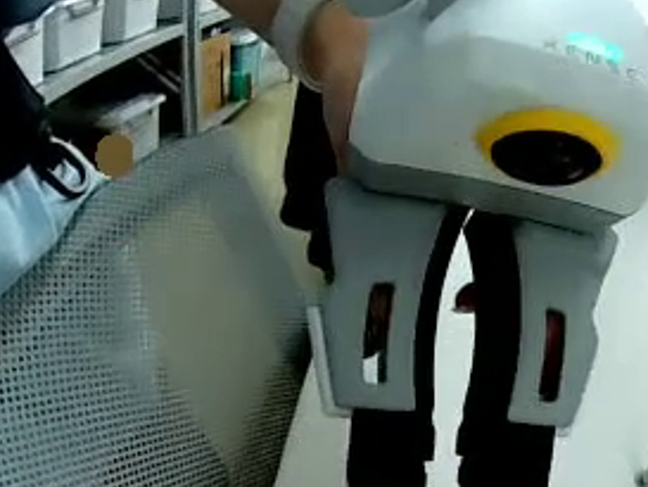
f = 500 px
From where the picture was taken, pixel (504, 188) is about 0.117 meters away.
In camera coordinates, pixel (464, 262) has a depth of 0.426 meters.
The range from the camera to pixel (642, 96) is 0.078 meters.
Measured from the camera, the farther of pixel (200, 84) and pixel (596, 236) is pixel (200, 84).
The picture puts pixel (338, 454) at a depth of 0.269 meters.
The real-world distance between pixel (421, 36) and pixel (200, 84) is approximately 2.417 meters.
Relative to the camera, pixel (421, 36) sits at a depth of 0.091 meters.
